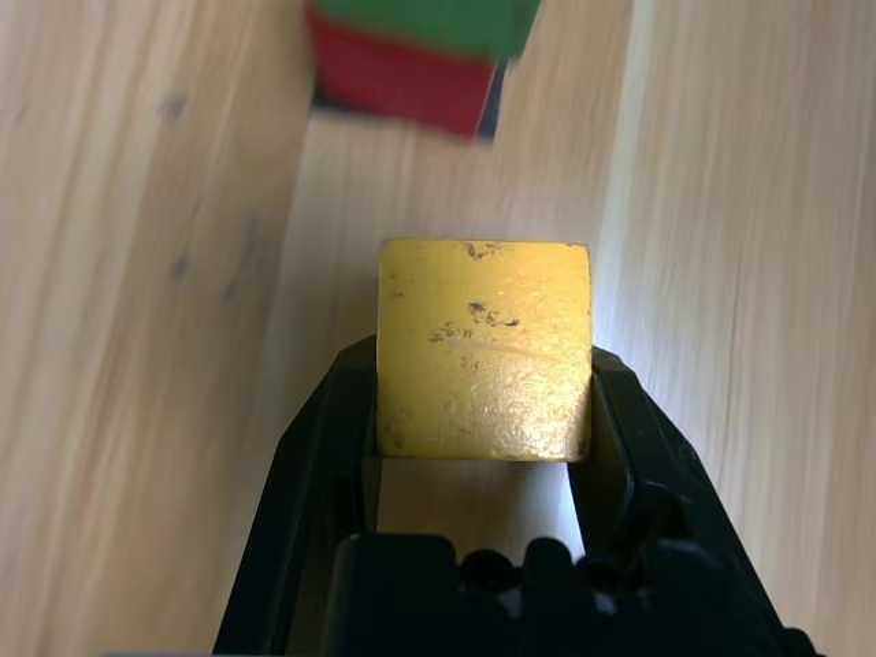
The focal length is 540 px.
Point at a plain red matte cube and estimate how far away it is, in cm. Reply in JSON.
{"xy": [405, 81], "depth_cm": 12.4}
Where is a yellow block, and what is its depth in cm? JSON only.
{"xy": [485, 331], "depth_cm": 9.6}
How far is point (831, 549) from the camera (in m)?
0.135
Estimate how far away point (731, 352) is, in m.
0.140
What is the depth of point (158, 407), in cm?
13.5
